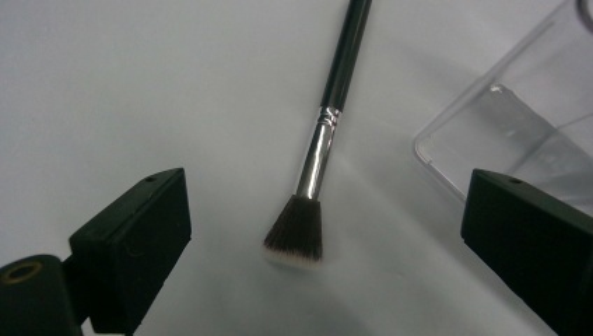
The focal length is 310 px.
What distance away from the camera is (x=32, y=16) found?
7.44 inches

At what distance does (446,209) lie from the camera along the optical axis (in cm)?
14.6

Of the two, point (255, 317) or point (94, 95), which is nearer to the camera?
point (255, 317)

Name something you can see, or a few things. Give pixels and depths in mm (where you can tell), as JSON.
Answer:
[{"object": "clear tray", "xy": [516, 132]}, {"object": "makeup brush", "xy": [318, 164], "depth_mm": 154}]

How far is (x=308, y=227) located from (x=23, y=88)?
0.620ft

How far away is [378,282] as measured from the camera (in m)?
0.143

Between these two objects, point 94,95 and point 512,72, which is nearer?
point 512,72

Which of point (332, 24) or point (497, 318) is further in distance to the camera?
point (332, 24)

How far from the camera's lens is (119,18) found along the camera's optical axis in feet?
0.600

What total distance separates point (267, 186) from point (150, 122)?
76mm

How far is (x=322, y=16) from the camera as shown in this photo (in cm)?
17.1

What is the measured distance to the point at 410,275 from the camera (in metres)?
0.142

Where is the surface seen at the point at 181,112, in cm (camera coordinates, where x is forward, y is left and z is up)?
(16.8, 6.4, 3.0)

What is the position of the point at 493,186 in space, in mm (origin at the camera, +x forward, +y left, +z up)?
(83, -54, -5)

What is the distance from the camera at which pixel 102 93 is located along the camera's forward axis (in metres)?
0.175

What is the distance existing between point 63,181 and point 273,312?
0.135 m

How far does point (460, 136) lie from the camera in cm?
15.1

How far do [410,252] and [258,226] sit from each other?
0.075m
